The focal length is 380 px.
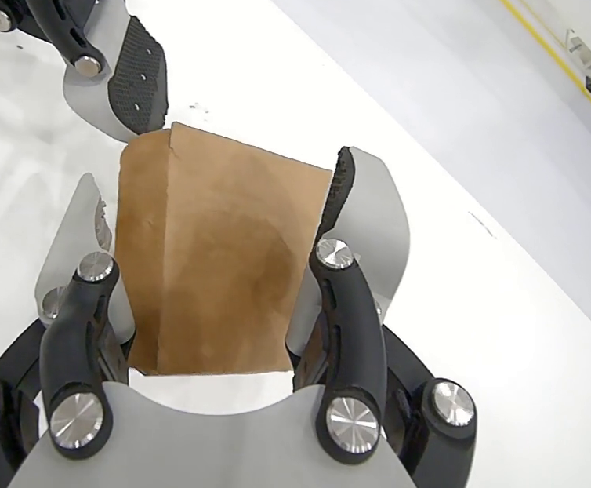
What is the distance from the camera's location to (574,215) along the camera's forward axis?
188.1 cm

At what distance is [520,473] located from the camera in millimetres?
327

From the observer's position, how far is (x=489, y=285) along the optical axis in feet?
1.16

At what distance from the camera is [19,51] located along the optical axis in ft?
0.60

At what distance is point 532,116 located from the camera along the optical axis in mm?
1883

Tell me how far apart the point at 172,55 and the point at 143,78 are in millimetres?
114

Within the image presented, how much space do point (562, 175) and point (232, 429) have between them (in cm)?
224.8

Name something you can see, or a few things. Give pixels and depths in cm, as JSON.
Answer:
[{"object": "small brown carton", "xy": [222, 264], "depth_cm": 12.5}]

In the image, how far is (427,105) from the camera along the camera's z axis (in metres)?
1.45

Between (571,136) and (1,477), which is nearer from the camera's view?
(1,477)

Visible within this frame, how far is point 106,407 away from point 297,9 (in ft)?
4.51

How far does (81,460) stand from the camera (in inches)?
2.33

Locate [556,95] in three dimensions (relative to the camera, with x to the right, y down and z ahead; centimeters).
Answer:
(140.5, -78.5, 210.2)

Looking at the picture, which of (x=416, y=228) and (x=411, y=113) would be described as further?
(x=411, y=113)

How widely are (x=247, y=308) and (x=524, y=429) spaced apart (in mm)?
308

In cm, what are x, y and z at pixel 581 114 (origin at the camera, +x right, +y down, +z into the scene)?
(160.8, -71.4, 222.0)

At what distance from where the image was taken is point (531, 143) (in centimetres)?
181.2

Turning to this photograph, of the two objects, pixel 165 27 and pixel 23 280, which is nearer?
pixel 23 280
